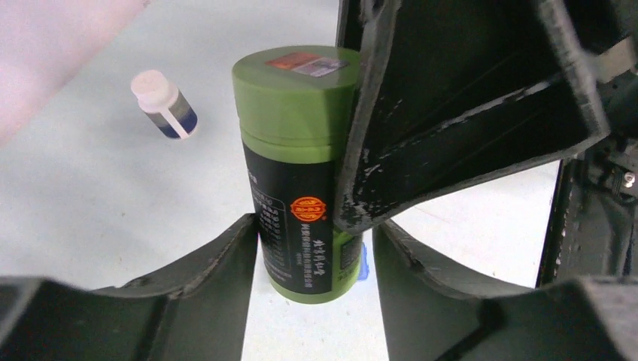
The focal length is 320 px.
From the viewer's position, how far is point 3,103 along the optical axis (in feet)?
1.527

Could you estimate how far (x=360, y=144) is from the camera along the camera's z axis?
0.302 feet

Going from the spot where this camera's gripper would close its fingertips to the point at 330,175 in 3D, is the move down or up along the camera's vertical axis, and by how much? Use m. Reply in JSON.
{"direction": "up", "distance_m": 0.021}

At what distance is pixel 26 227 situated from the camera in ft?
1.320

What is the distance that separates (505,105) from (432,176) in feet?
0.090

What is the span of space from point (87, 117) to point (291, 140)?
1.694 ft

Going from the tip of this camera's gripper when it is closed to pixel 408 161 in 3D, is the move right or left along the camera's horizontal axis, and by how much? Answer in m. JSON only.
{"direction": "right", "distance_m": 0.027}

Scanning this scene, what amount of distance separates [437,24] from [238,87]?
2.29 inches

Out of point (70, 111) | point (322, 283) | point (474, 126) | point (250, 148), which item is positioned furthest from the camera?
point (70, 111)

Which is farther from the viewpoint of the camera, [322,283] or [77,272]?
[77,272]

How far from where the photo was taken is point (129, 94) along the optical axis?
1.610ft

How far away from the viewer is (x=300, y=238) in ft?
0.399

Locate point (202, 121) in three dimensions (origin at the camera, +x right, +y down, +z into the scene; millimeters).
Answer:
(-167, -83, 451)

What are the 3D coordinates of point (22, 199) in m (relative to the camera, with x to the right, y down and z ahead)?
(-0.393, 0.025, 0.422)

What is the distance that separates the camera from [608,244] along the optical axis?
326 millimetres

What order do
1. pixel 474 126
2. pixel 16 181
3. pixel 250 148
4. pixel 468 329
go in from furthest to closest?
1. pixel 16 181
2. pixel 250 148
3. pixel 474 126
4. pixel 468 329

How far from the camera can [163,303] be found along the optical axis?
2.33 inches

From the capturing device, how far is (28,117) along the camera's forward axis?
0.497 meters

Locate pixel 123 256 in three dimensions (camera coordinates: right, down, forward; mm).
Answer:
(-229, 88, 372)

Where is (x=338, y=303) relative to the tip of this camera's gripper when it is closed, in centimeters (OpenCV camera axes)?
(1.9, 10.5, 17.9)

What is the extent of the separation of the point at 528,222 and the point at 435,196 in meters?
0.311

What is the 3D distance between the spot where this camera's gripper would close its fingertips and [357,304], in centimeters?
21.0

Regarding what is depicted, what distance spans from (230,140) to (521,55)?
0.395 metres

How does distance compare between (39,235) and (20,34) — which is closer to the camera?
(39,235)

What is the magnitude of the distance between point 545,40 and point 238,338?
0.127 m

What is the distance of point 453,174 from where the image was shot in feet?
0.320
